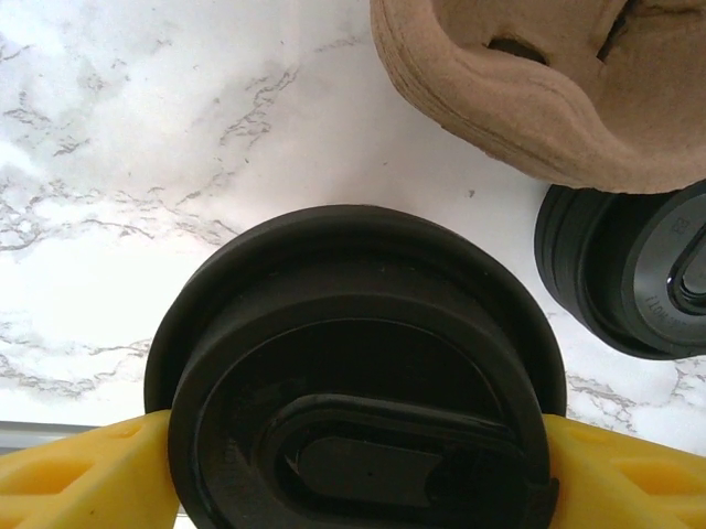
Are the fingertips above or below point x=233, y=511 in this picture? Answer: above
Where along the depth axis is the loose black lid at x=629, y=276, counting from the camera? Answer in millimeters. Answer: 150
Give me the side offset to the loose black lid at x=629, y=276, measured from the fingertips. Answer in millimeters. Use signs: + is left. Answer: -95
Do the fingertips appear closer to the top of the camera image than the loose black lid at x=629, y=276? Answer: no
